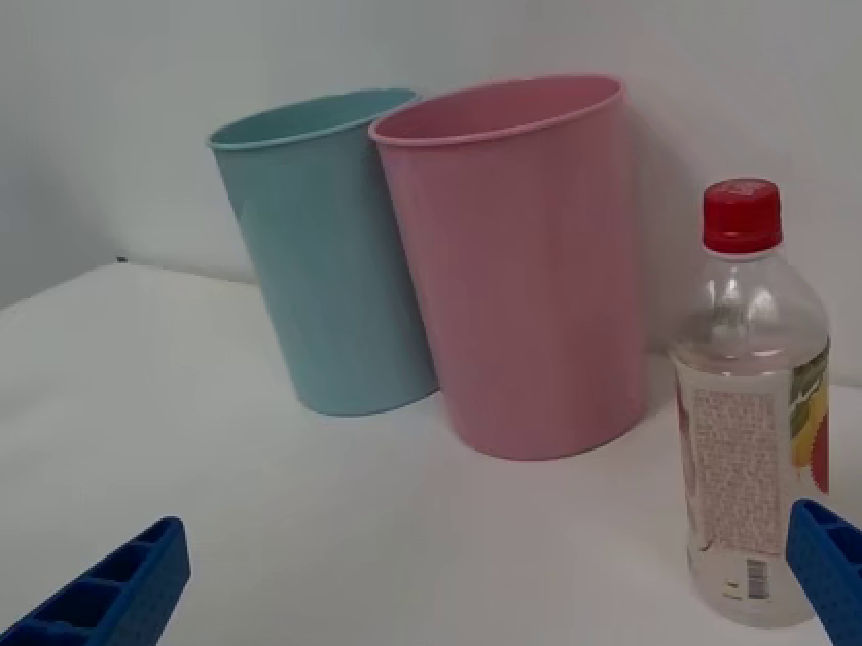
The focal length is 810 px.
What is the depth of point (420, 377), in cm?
62.6
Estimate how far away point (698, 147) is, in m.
0.537
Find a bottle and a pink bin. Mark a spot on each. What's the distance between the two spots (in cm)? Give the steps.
Bottle: pixel (749, 365), depth ~ 32.5 cm
Pink bin: pixel (517, 231), depth ~ 46.8 cm
Offset across the image ~ 11.0 cm
Depth offset = 46.8 - 32.5 = 14.3 cm
Straight-line distance = sqrt(offset across the image**2 + depth offset**2) = sqrt(11.0**2 + 14.3**2) = 18.0 cm
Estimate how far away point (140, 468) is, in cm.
61.0
